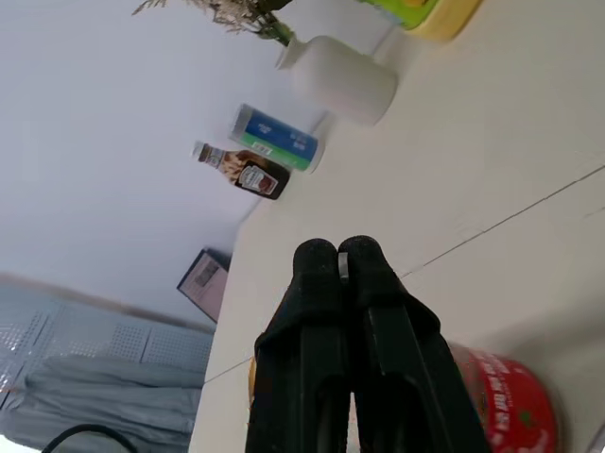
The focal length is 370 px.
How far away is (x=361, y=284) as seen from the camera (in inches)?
2.86

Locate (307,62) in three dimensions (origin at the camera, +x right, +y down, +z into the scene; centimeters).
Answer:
(1.1, -19.0, 42.4)

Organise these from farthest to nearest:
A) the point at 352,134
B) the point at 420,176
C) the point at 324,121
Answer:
the point at 324,121
the point at 352,134
the point at 420,176

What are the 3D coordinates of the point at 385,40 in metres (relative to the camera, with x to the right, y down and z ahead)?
(0.128, -0.276, 0.538)

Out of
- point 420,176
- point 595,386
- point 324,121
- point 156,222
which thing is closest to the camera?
point 595,386

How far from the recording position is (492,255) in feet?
0.795

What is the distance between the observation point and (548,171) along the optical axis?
22.6 cm

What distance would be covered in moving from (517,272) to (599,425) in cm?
8.5

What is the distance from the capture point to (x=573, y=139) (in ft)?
0.717

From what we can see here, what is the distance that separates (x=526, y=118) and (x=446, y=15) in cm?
16.0

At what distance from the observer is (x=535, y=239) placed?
8.59 inches

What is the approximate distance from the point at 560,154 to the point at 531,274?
77 mm

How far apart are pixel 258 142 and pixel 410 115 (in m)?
0.254

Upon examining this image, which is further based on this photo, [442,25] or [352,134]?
[352,134]

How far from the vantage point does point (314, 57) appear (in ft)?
1.385

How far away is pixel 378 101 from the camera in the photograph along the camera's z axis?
450mm

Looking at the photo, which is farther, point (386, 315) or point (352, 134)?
point (352, 134)

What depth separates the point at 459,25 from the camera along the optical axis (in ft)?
1.195

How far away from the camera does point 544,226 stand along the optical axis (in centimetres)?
21.6

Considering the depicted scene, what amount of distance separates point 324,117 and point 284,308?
2.078 feet

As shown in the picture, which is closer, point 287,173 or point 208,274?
point 287,173

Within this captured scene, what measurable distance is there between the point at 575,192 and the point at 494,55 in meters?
0.164

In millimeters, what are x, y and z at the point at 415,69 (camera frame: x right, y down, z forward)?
(136, -184, 427)
